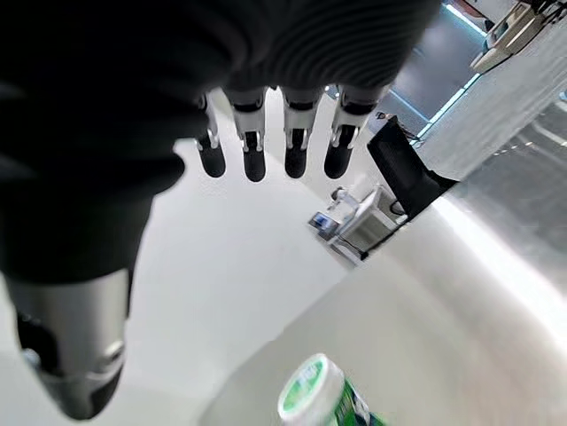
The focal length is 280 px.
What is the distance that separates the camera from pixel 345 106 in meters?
0.13

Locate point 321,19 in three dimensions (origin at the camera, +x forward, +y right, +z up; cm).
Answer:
(6.1, 1.1, 4.5)

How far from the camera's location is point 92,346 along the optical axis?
0.06 metres

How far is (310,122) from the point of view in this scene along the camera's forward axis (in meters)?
0.15

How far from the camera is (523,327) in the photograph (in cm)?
25.4

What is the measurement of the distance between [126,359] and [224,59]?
0.67m

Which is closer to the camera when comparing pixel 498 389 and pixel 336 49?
pixel 336 49

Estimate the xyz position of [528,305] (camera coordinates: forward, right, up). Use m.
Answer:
(0.263, 0.244, -0.075)

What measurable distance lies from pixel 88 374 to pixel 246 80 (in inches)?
3.37

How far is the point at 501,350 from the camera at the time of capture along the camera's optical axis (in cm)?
25.0

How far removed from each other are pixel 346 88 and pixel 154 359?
2.184 ft

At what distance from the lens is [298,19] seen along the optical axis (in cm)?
6.1

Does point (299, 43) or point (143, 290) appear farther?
point (143, 290)

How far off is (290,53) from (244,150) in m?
0.12

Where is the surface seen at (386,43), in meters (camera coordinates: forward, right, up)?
(0.068, 0.028, 0.044)

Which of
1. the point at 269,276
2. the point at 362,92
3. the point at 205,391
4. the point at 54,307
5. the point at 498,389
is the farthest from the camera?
the point at 269,276

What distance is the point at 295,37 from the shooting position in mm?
65

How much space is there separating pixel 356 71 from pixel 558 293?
316 millimetres

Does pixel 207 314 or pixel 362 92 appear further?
pixel 207 314

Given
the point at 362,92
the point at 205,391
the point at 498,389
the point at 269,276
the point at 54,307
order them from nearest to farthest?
the point at 54,307 → the point at 362,92 → the point at 498,389 → the point at 205,391 → the point at 269,276

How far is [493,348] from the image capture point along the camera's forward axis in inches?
10.05

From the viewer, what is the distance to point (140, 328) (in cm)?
62.2

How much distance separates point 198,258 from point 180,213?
170 mm
